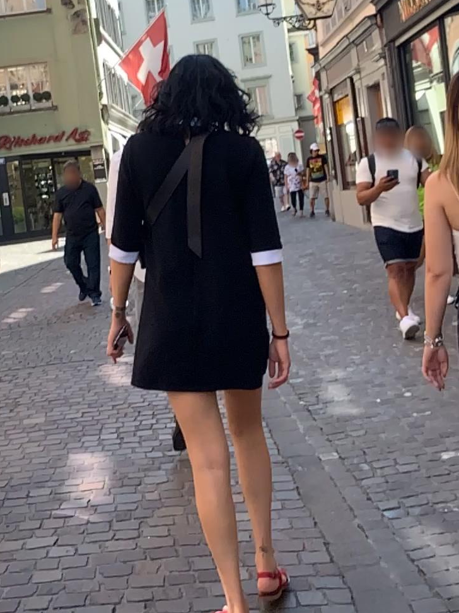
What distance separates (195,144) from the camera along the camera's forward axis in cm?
283

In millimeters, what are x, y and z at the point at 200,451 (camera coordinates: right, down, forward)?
(-85, 417, 2982)

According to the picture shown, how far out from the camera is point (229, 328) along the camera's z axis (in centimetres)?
289

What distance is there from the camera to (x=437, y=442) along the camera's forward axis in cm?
482

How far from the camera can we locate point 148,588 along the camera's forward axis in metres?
3.38

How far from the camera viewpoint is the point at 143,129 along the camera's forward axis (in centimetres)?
295

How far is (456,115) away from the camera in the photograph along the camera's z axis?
2.94 meters

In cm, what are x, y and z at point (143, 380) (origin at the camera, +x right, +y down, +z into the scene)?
(-25, 21, 292)

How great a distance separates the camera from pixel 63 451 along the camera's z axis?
198 inches

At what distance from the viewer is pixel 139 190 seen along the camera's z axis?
9.80ft

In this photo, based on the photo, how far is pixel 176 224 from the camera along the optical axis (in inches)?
113
